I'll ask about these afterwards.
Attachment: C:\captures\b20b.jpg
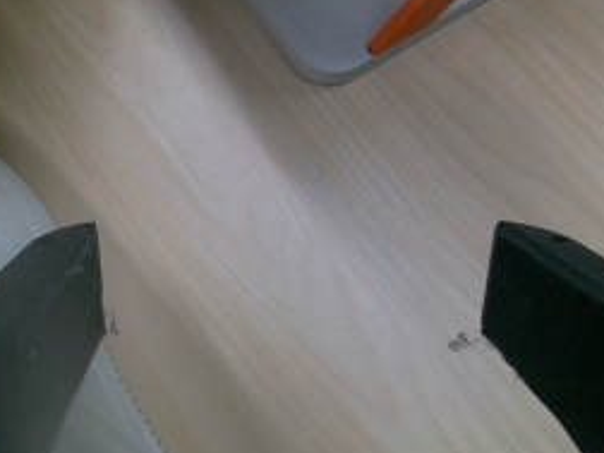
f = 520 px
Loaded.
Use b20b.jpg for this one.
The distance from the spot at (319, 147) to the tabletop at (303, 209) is 33 mm.
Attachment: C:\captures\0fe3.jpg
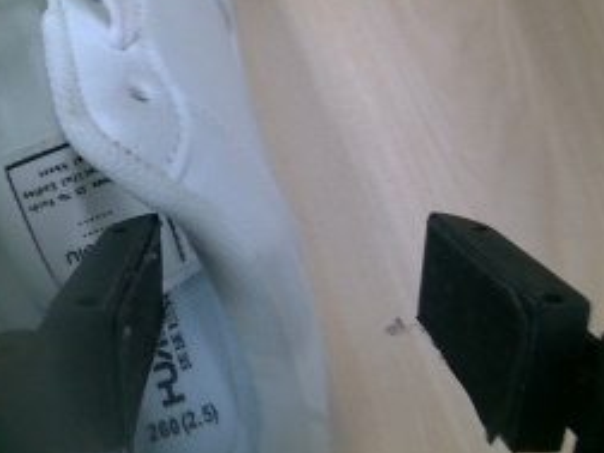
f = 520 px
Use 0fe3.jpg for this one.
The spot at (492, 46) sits 204 mm from the camera.
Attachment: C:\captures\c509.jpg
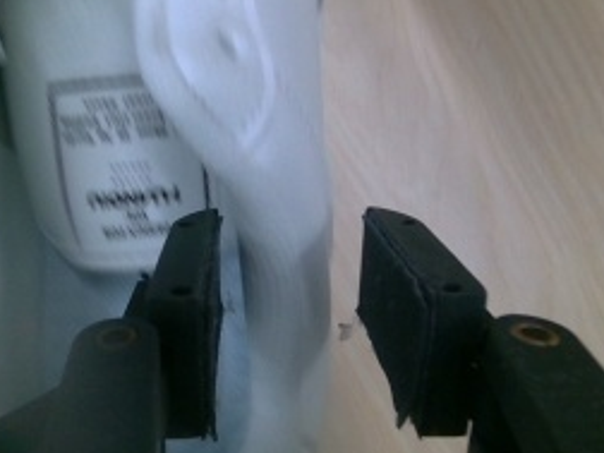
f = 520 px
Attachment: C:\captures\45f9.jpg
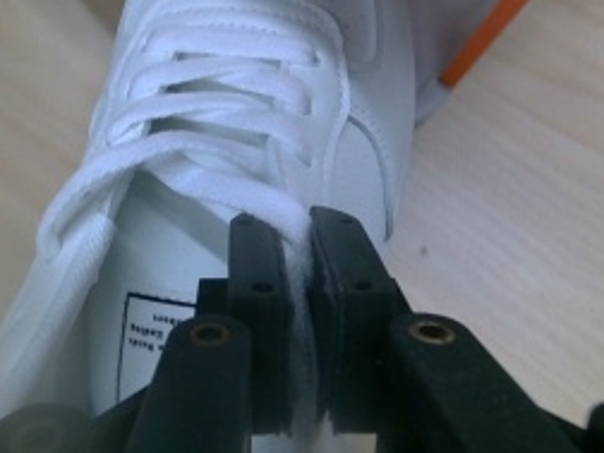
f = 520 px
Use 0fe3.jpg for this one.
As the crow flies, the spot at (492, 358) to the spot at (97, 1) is 99 mm.
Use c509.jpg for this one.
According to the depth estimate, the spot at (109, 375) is 60 mm from the camera.
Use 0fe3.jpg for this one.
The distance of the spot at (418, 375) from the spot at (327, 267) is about 51 mm.
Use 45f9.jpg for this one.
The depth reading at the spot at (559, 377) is 214 mm.
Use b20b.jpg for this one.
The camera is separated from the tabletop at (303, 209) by 251 mm.
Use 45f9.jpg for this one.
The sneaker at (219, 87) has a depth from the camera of 141 mm.
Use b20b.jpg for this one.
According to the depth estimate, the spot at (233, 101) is 262 mm from the camera.
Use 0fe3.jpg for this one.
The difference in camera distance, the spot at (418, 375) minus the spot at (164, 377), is 52 mm.
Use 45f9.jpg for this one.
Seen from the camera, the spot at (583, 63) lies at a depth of 231 mm.
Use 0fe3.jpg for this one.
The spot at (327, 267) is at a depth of 196 mm.
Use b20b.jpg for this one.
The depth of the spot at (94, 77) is 259 mm.
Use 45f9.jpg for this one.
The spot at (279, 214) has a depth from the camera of 115 mm.
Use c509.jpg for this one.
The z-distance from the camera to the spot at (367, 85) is 188 mm.
